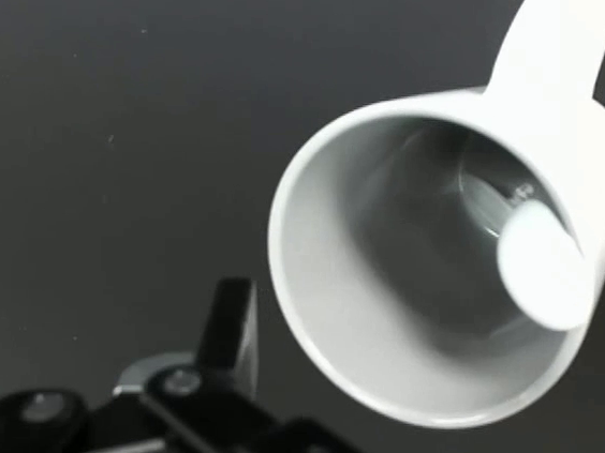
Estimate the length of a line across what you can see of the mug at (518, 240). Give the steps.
Actual span ≈ 6.6 cm
Edge pixels: (415, 97), (585, 333)
Span in pixels = √((585 − 415)² + (333 − 97)²) = 291 px
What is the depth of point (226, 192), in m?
0.379
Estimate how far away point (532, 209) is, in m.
0.191
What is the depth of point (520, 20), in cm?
18.8
